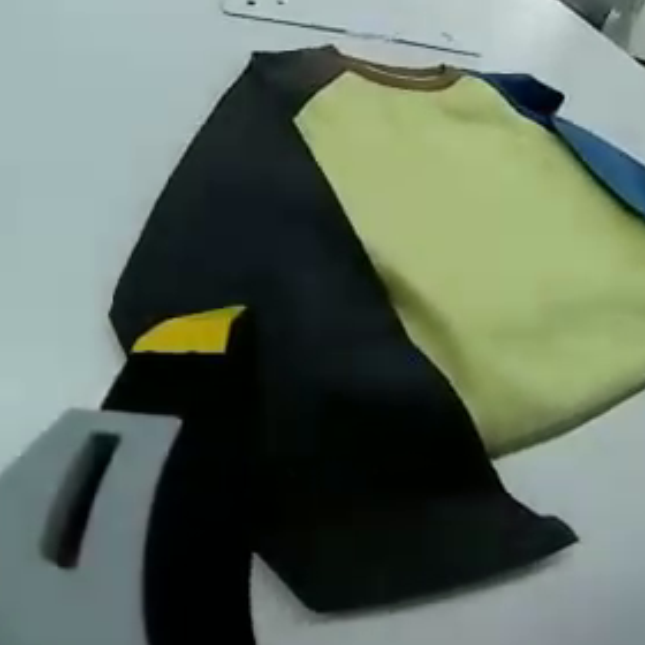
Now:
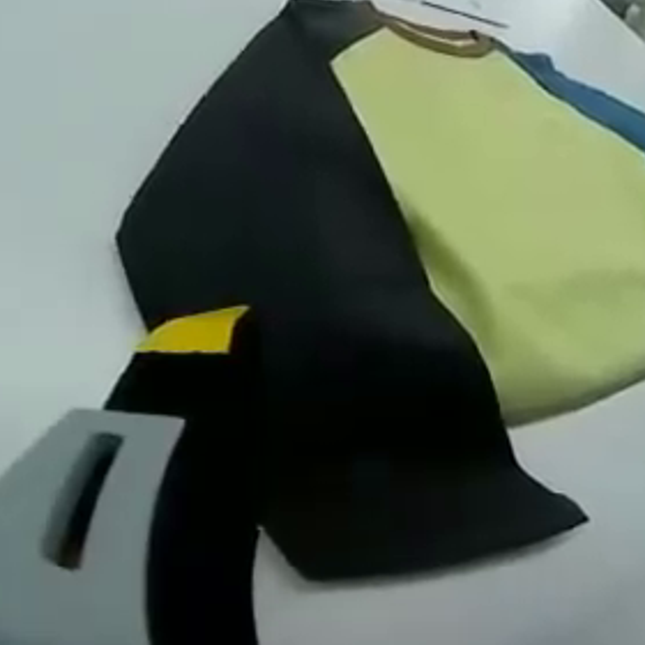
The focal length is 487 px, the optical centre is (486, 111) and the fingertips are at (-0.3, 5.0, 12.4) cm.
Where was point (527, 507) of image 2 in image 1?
[517, 531]
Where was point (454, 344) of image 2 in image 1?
[430, 385]
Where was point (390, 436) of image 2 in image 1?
[377, 474]
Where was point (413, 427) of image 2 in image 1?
[398, 465]
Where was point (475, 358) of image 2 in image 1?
[452, 397]
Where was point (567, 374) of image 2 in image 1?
[549, 401]
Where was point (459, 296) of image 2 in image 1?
[431, 338]
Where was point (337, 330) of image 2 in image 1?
[317, 380]
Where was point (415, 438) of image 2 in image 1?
[402, 475]
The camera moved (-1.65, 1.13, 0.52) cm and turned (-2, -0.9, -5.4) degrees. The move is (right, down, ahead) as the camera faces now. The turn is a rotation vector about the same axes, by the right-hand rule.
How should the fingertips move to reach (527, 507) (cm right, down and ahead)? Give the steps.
In image 1: (517, 531)
Lens distortion: too large to triangulate
Estimated depth ≈ 12.8 cm
Right of the camera ≈ 1.4 cm
Down from the camera ≈ 13.9 cm
From the fingertips = (right, down, depth) - fingertips = (1.4, 13.9, 12.8) - (-0.3, 5.0, 12.4) = (1.7, 8.9, 0.4) cm
Between the fingers? no
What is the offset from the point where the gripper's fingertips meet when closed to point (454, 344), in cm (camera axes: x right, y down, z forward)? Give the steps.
In image 1: (430, 385)
Lens distortion: too large to triangulate
Estimated depth ≈ 15.6 cm
Right of the camera ≈ -1.1 cm
Down from the camera ≈ 8.1 cm
From the fingertips = (right, down, depth) - fingertips = (-1.1, 8.1, 15.6) - (-0.3, 5.0, 12.4) = (-0.8, 3.1, 3.2) cm
Between the fingers? no
